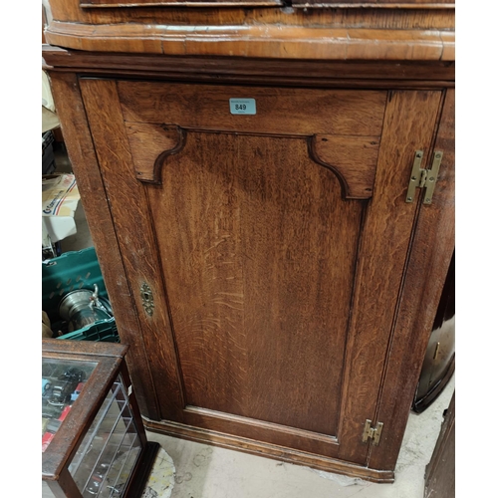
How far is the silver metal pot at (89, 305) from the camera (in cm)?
185.6
